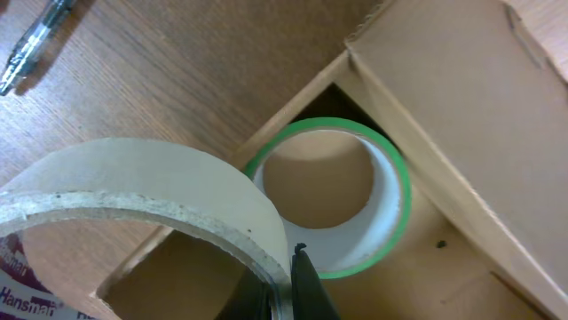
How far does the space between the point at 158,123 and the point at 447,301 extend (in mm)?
246

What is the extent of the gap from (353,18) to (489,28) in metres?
0.07

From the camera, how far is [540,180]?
0.12 m

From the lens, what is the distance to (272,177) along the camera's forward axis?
0.651ft

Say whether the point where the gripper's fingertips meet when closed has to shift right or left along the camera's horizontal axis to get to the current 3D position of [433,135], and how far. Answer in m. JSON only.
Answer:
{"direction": "right", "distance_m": 0.049}

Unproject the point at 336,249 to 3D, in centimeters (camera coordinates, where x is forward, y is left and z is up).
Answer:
(18.3, -3.5, -5.7)

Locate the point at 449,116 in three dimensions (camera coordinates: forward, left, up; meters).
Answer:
(0.099, -0.058, 0.015)

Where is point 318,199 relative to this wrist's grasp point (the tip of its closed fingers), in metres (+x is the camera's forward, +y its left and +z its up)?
(0.106, -0.026, 0.007)

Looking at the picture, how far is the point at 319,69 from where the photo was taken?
0.19 metres

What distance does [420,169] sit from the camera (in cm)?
13.7

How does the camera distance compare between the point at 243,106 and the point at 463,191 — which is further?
the point at 243,106

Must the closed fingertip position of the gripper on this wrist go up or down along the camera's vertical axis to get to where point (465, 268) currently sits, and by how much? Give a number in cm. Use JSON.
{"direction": "down", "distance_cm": 4.4}

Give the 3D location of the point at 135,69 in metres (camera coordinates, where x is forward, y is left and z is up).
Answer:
(0.191, 0.097, 0.060)

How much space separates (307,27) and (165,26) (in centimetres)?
9.1

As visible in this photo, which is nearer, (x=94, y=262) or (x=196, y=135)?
(x=196, y=135)

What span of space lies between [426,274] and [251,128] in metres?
0.17

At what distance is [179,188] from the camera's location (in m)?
0.07

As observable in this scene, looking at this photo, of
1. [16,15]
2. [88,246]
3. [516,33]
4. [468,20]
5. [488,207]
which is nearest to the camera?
[488,207]

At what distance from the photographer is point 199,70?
189 mm

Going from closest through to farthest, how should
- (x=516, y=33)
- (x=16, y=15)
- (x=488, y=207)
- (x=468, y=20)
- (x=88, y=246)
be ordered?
(x=488, y=207) → (x=468, y=20) → (x=516, y=33) → (x=16, y=15) → (x=88, y=246)

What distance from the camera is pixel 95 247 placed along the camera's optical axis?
8.63 inches

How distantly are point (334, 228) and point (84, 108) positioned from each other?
193mm

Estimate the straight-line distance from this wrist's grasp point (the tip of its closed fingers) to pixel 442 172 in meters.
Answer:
0.07

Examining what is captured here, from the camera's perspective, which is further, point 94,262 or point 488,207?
point 94,262

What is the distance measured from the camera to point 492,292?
19.5 centimetres

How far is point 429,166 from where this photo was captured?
4.56 inches

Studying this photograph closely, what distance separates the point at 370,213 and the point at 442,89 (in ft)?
0.34
